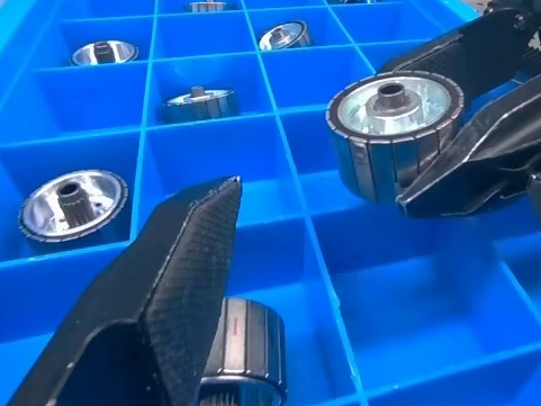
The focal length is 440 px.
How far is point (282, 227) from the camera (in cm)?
14.0
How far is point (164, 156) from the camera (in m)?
0.174
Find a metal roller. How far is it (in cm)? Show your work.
Location: (393, 119)
Edge pixels: (340, 172), (437, 75)
Size in pixels = √((437 − 340)² + (172 − 75)²) = 137 px
Actual size ≈ 4.1 cm
Distance from the camera = focal length × actual size ÷ size in pixels = 440 × 4.1 ÷ 137 = 13.2 cm
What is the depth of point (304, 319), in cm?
14.5
